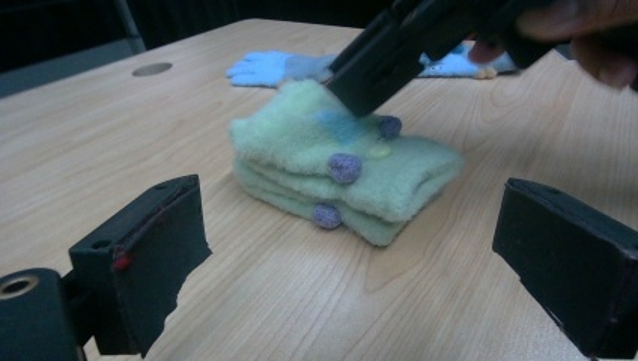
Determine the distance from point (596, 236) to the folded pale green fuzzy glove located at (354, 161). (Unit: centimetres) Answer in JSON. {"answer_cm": 10}
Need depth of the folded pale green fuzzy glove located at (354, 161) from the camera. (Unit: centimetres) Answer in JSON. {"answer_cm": 15}
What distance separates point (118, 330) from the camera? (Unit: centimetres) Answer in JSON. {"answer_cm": 6}
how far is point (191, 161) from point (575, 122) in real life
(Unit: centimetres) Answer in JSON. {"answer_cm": 28}
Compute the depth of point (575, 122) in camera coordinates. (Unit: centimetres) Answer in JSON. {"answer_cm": 24}
